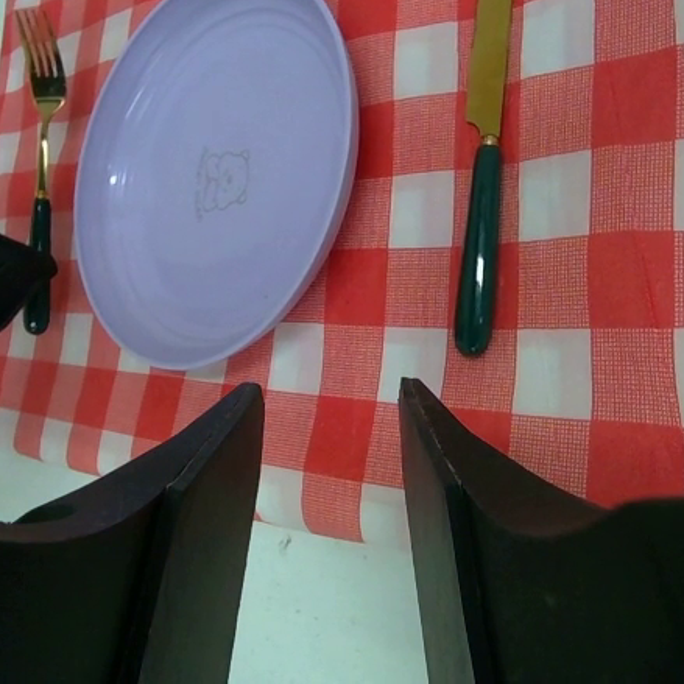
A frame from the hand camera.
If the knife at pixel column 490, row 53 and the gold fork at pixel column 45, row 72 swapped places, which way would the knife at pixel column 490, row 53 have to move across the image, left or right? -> Left.
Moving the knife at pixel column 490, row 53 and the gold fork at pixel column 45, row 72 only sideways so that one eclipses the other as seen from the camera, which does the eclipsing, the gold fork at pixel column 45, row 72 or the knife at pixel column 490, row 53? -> The knife.
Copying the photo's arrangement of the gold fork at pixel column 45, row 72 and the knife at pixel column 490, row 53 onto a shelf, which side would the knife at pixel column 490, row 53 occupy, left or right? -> Right.
